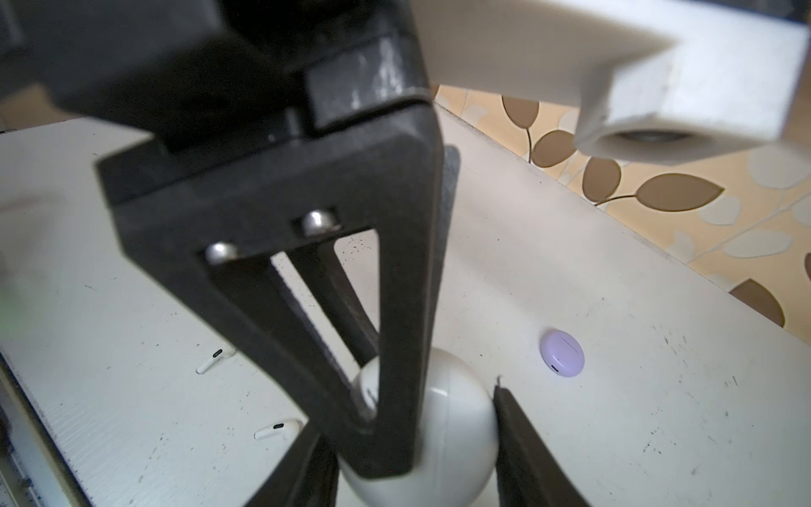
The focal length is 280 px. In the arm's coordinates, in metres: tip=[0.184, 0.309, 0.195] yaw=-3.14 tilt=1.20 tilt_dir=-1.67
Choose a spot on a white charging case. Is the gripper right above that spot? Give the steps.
White charging case: at (461, 421)
Going straight down, the gripper lands at: (412, 408)
Error right in the picture ≈ 0.009 m
Error up in the picture ≈ -0.007 m
Picture right, in the arm's axes = (cos(yaw), sin(yaw)) = (cos(-3.14), sin(-3.14)) = (-1.000, -0.002)
Picture up, in the arm's axes = (-sin(yaw), cos(yaw)) = (0.002, -1.000)
Move = error right * picture right + error up * picture up = 0.009 * (-1.000, -0.002) + (-0.007) * (0.002, -1.000) = (-0.009, 0.007) m
Goal = tip + move = (0.184, 0.309) + (-0.009, 0.007) = (0.175, 0.316) m
Distance to move = sqrt((-0.009)^2 + 0.007^2) = 0.011 m
Lined up (within 0.02 m)? 0.011 < 0.02, so yes
